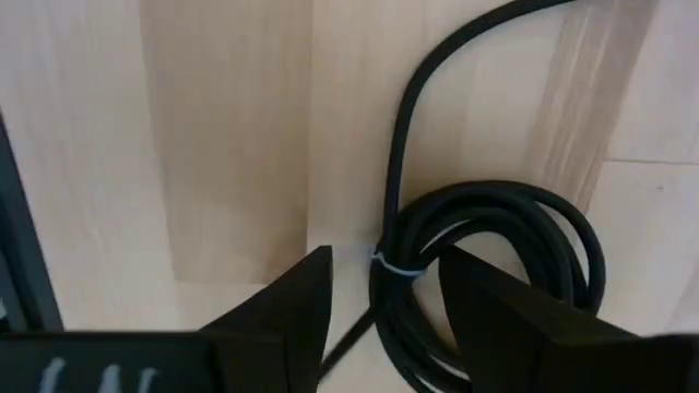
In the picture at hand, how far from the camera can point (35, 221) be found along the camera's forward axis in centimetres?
12.5

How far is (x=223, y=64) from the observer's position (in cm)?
10.6

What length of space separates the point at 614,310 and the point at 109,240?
19.4 cm

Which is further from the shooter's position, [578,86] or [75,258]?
[75,258]

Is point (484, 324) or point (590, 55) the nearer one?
point (484, 324)

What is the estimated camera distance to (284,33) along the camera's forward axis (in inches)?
4.04

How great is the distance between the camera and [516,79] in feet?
0.351

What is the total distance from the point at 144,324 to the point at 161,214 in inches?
2.02

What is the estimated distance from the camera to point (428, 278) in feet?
0.433

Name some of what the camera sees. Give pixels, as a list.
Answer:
- black coiled cable [492,234]

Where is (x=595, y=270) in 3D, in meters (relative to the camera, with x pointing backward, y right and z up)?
(-0.116, 0.080, -0.024)

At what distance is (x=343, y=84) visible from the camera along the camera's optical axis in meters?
0.108

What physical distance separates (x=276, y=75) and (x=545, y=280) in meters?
0.109

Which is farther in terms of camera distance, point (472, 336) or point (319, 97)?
point (319, 97)

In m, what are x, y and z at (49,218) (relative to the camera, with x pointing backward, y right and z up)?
(-0.125, -0.107, -0.008)

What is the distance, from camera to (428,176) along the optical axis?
0.389ft

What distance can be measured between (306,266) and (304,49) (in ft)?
0.207

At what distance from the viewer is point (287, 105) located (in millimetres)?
110
